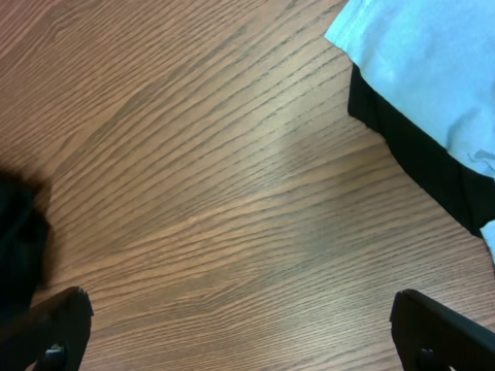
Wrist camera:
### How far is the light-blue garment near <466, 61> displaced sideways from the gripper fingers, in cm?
Maybe 13.6 cm right.

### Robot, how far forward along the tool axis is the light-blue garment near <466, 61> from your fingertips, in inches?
About 5.6 in.

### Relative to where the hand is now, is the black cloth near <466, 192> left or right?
Right, I think.

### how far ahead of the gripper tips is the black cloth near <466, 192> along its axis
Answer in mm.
The black cloth near <466, 192>: 135 mm.

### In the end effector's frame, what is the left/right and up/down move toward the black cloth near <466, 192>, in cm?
You'd move 15.5 cm right and 2.9 cm down.

